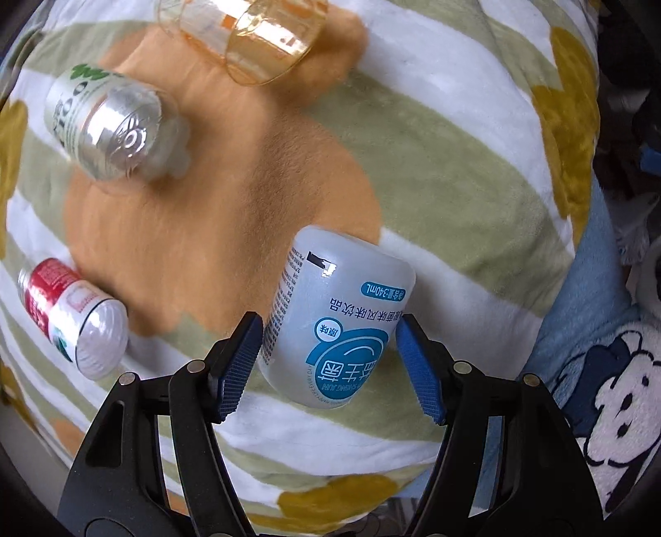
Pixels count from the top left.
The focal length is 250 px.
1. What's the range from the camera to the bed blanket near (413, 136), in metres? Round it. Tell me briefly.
0.13 m from the camera.
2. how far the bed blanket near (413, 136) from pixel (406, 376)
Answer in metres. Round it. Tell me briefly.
It's about 0.16 m.
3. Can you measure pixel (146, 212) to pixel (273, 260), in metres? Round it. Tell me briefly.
About 0.10 m.
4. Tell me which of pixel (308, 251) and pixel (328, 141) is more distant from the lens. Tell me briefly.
That would be pixel (328, 141).
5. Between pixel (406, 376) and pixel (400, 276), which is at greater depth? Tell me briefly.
Pixel (406, 376), by depth.
